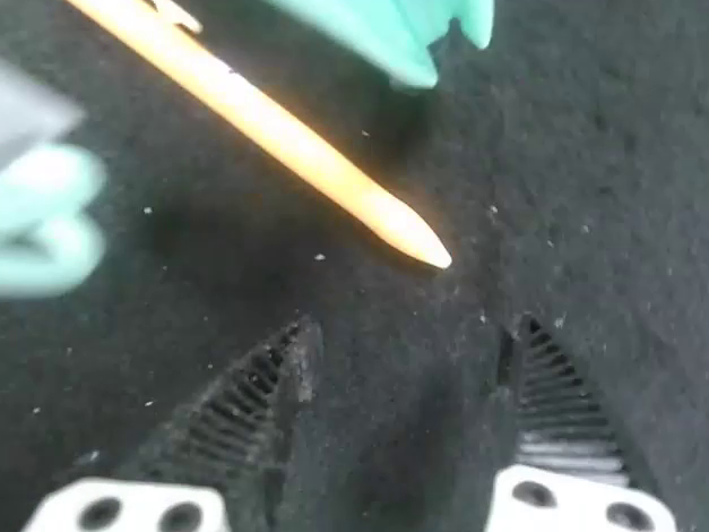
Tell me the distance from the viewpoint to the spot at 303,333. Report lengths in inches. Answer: Approx. 5.0 inches.
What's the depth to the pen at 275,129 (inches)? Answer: Approx. 5.2 inches.
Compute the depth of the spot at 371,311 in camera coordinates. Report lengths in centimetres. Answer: Approx. 15.0 centimetres.
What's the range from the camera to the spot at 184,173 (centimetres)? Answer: Approx. 13.5 centimetres.
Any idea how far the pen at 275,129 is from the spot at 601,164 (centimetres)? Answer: Approx. 9.8 centimetres.
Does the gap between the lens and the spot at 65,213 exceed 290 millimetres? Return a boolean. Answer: False
